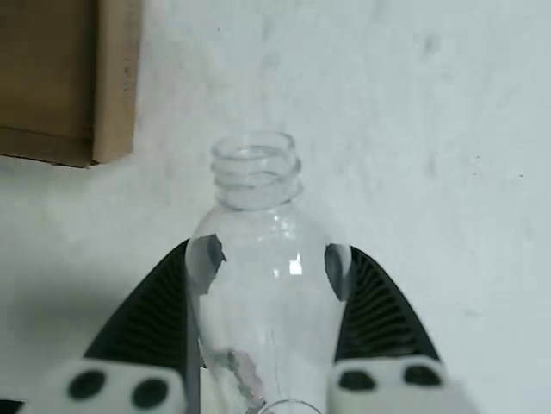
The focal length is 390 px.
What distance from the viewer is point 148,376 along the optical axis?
7.6cm

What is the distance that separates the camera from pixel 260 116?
9.43 inches

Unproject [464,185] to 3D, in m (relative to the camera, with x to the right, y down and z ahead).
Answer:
(0.119, -0.015, 0.256)

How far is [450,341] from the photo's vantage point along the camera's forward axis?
0.921ft

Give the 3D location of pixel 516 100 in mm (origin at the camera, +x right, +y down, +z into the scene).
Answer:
(146, -67, 245)

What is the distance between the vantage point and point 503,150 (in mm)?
252

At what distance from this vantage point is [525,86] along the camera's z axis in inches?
9.56

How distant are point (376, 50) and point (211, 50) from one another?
0.323ft

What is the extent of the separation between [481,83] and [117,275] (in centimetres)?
26.3

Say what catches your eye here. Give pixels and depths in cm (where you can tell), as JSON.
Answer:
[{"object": "white table", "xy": [448, 129], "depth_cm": 24.7}, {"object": "clear plastic bottle", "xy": [259, 294]}, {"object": "shallow brown cardboard box", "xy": [113, 86]}]

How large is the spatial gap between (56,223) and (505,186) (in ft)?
0.961

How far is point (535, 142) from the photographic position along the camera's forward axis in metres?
0.251

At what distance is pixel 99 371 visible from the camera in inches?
3.02

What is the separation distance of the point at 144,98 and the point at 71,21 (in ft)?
0.181

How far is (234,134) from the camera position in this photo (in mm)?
241
